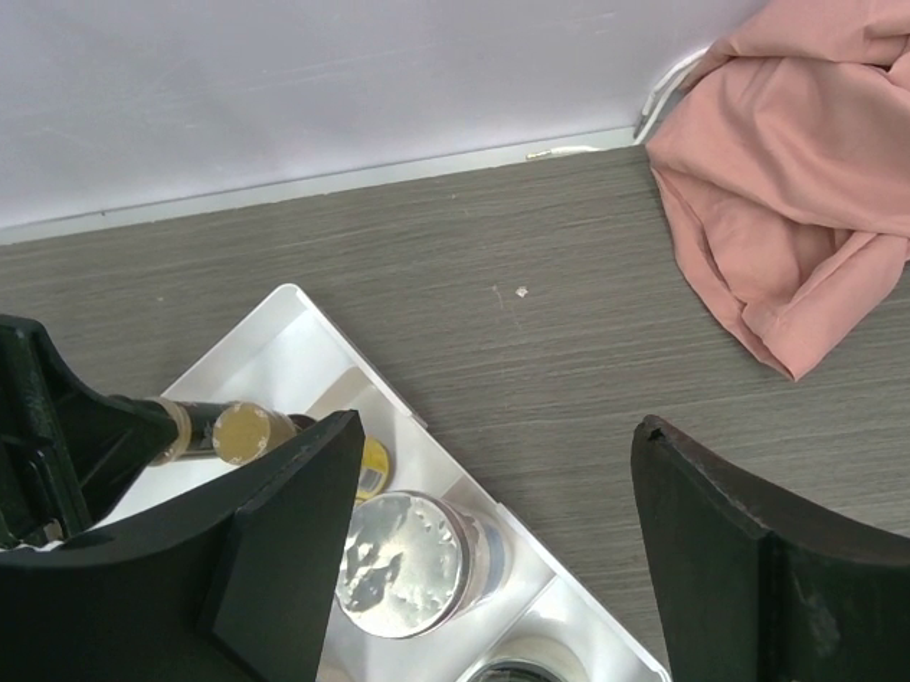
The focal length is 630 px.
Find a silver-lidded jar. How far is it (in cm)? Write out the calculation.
Position in the image: (402, 561)
Edges: (410, 636), (439, 500)
Apparent span = sqrt((439 - 410)^2 + (636 - 500)^2) = 139 px
Physical span: about 5.2 cm
Distance = focal length * physical span / apparent span = 630 * 5.2 / 139 = 23.6 cm
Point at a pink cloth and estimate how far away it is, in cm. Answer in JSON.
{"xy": [894, 144], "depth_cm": 32.9}
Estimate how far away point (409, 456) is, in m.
0.41
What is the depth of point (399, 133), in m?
0.48
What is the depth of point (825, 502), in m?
0.37
